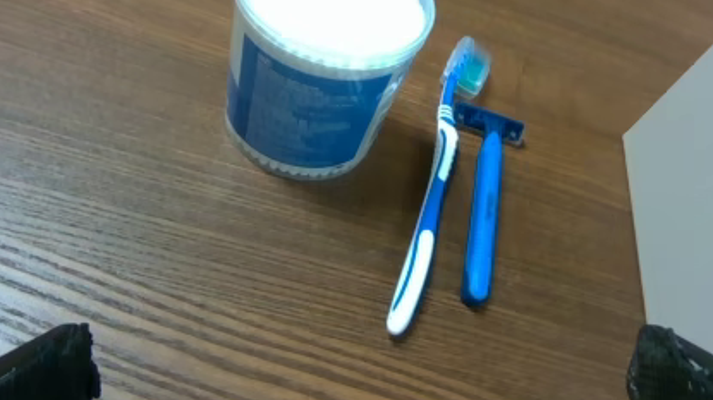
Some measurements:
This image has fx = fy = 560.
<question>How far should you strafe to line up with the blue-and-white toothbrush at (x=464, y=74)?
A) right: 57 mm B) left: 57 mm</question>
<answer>A</answer>
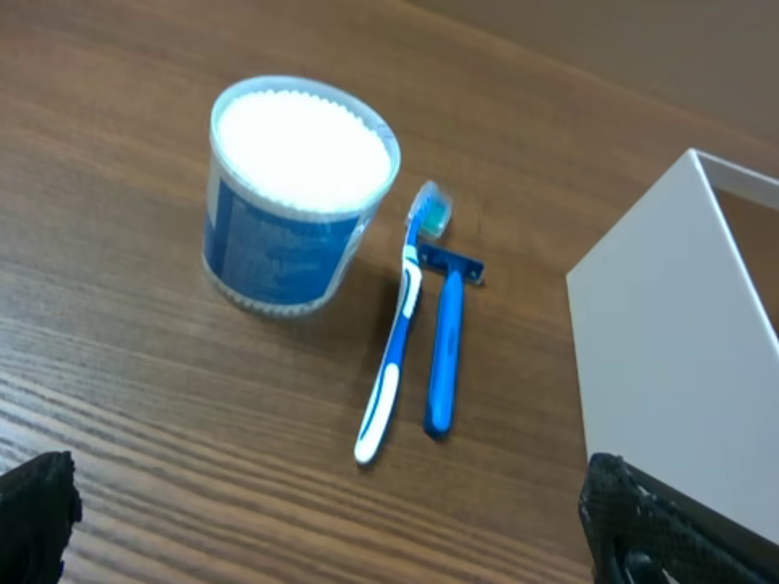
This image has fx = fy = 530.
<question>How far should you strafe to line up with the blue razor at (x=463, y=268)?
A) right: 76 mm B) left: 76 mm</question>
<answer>A</answer>
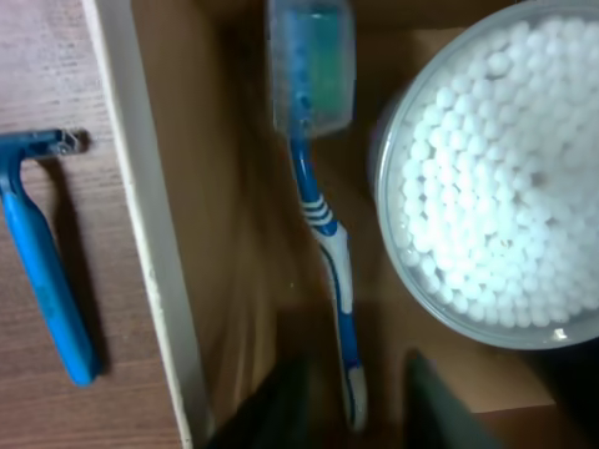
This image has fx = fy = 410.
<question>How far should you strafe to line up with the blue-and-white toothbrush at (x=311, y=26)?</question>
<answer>Left: 12 mm.</answer>
